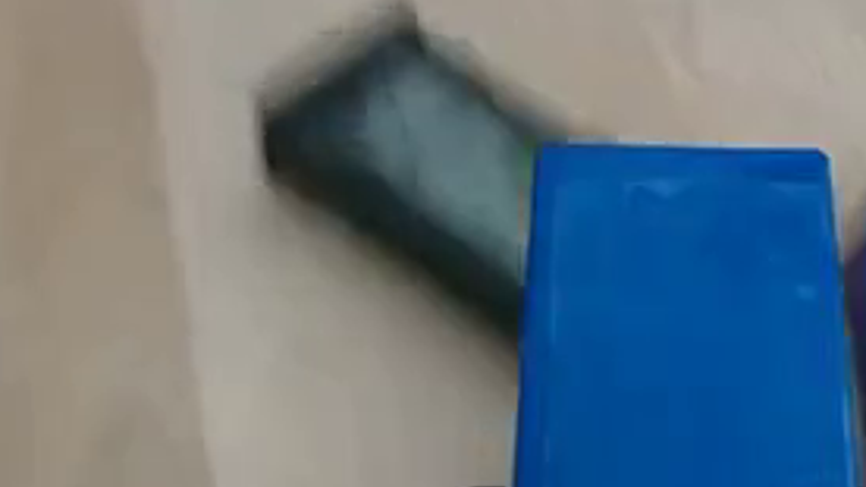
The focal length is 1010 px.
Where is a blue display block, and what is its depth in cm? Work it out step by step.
Position in the image: (682, 479)
Opposite edges: (520, 419), (852, 426)
Size in the image = √((852 - 520)² + (426 - 419)²) = 332 px
True size ≈ 3.4 cm
Distance = focal length × true size / size in the image = 1010 × 3.4 / 332 = 10.3 cm
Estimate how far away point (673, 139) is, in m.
0.194
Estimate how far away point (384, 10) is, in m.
0.198
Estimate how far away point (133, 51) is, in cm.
18.0
